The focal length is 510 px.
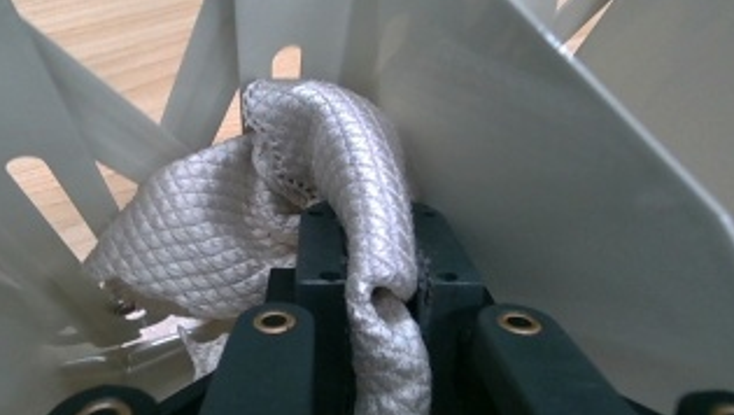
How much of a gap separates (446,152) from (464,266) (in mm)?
33

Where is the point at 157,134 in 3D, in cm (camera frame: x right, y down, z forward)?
(-4.4, -1.5, 10.2)

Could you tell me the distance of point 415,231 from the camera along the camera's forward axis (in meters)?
0.094

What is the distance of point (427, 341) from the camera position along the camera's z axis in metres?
0.081

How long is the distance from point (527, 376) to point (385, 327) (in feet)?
0.071

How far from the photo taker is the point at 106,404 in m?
0.057

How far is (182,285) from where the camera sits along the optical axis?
0.341ft

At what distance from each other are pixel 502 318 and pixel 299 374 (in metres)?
0.031

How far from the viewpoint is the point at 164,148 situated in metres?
0.106

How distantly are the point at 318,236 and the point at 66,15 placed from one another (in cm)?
24.1

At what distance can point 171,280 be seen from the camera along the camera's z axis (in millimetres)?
103

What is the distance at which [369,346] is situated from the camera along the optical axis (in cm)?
7.6

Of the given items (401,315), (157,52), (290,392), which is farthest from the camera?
(157,52)

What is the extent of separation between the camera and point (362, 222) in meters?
0.084

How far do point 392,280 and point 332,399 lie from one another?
22 mm

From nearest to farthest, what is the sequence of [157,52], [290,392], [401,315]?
[290,392] → [401,315] → [157,52]

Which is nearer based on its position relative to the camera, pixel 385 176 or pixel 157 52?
pixel 385 176

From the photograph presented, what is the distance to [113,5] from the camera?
258 millimetres

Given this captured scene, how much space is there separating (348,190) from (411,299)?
21 millimetres

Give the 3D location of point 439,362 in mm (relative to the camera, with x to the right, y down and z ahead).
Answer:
(11, 25, 81)

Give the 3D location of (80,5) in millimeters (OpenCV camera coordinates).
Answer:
(-152, -107, 254)

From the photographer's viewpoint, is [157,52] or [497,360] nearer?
[497,360]

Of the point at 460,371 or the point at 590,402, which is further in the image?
the point at 460,371
